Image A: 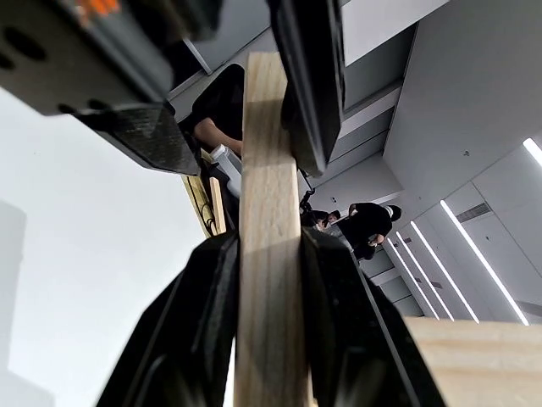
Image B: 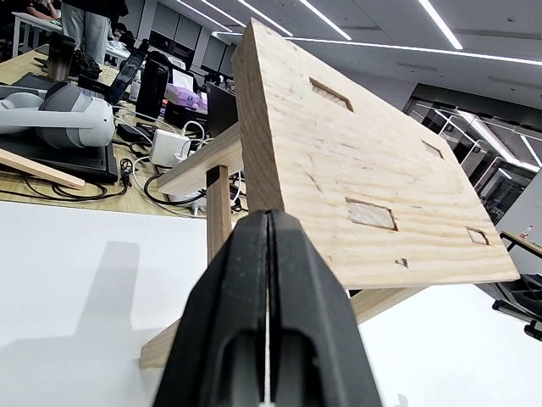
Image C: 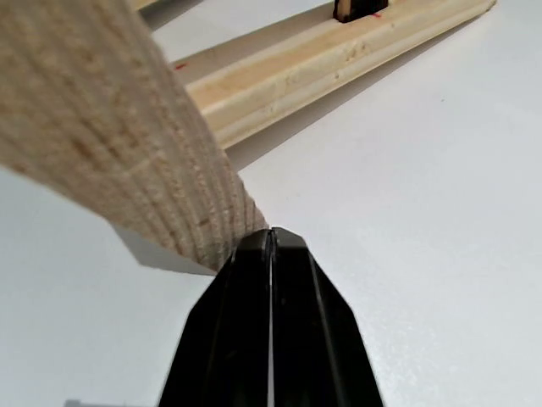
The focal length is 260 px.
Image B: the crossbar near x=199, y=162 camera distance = 20.3 cm.
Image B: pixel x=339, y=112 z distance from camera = 16.6 cm.
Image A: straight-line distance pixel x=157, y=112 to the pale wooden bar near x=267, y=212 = 6.0 cm.
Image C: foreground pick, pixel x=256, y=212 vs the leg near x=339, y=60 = Pixel x=256, y=212.
